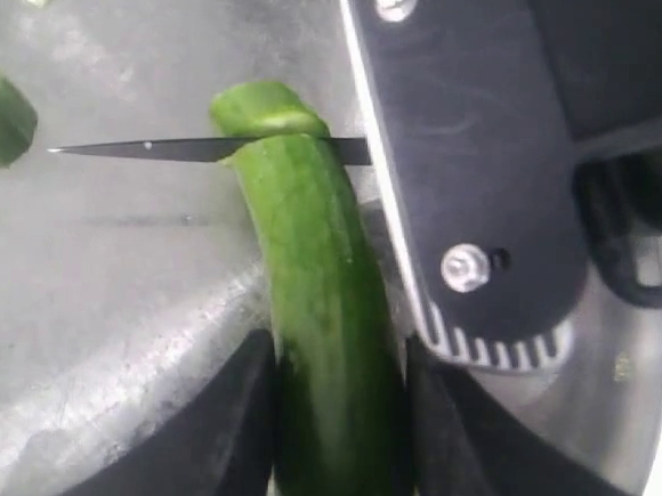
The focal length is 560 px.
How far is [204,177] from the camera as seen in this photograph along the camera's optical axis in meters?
0.17

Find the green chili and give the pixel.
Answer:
(315, 292)

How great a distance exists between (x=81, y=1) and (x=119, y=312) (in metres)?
0.10

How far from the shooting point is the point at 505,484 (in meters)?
0.07

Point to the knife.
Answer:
(143, 151)

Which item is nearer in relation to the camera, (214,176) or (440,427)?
(440,427)

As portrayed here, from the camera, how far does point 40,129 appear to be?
15.8 cm

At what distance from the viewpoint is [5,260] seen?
146mm

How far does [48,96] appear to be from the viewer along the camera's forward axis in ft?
0.53

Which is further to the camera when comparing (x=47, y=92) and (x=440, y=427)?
(x=47, y=92)

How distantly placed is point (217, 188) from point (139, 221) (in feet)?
0.08

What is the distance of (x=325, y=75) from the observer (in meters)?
0.19

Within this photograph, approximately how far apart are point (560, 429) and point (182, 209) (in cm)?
13.6

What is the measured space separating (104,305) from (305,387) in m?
0.08

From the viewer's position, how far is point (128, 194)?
16.0 centimetres

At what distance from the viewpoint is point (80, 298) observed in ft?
0.49

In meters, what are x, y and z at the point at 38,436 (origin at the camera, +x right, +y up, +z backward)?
(-0.070, -0.045, -0.138)

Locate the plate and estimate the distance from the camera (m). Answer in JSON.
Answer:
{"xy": [110, 316], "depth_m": 0.150}

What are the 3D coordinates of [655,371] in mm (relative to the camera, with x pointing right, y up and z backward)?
(113, -43, -199)

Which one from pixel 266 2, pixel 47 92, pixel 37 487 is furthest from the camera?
pixel 266 2
